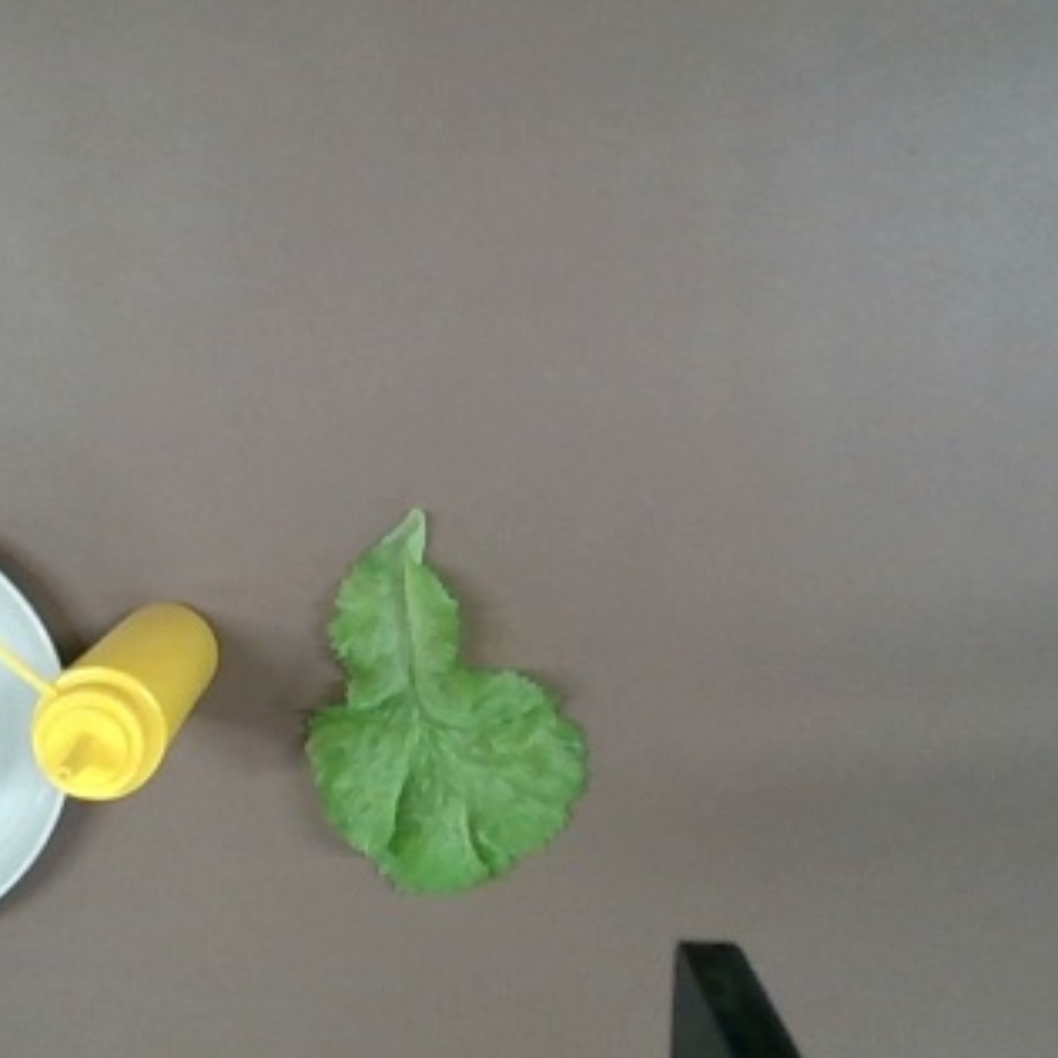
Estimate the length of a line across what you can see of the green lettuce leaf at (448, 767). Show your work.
True span: about 14.0 cm
Endpoints: (335, 610), (516, 860)
Span in the image = sqrt((516 - 335)^2 + (860 - 610)^2) = 309 px
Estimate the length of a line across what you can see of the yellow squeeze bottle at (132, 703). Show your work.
True span: about 4.3 cm
Endpoints: (72, 663), (175, 732)
Span in the image = sqrt((175 - 72)^2 + (732 - 663)^2) = 124 px
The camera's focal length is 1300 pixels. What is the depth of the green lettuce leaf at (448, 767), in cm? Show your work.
Distance from the camera = focal length * true span / span in the image = 1300 * 14.0 / 309 = 58.9 cm
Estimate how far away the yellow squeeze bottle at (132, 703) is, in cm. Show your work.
Distance from the camera = focal length * true span / span in the image = 1300 * 4.3 / 124 = 45.1 cm
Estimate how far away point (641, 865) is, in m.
0.595
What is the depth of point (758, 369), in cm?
57.4
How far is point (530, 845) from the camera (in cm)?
58.6
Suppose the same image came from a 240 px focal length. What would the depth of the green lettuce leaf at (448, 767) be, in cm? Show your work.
Distance from the camera = focal length * true span / span in the image = 240 * 14.0 / 309 = 10.9 cm
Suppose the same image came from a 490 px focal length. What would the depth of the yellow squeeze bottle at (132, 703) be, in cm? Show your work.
Distance from the camera = focal length * true span / span in the image = 490 * 4.3 / 124 = 17.0 cm
